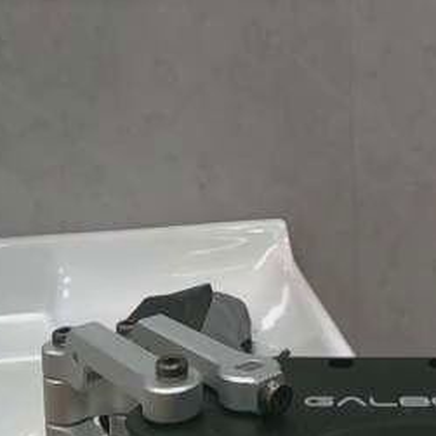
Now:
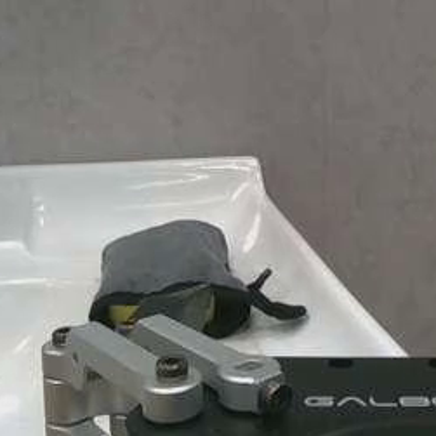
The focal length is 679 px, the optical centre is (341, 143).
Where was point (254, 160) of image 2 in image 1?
[281, 223]
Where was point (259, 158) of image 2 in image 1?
[286, 221]
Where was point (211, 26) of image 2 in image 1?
[234, 88]
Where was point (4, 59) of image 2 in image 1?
[29, 129]
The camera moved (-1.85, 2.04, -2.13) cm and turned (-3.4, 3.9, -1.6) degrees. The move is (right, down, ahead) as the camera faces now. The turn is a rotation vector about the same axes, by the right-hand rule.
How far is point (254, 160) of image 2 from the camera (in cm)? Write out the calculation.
Same point in image 1: (281, 223)
Lens distortion: small
Without the rotation = (281, 223) rotated by (3.4, -3.9, 1.6) degrees = (233, 181)
Disparity in x = 233 − 254 = -21 px
Pixels from centre = 233 − 341 = -108 px
Depth = (focal length × move right − pixels from centre × move ahead) ÷ disparity = (679 × (-1.85) − (-108) × (-2.13)) ÷ (-21) = (-1256.15 − 230.04) ÷ (-21) = -1486.19 ÷ (-21) = 70.8 cm
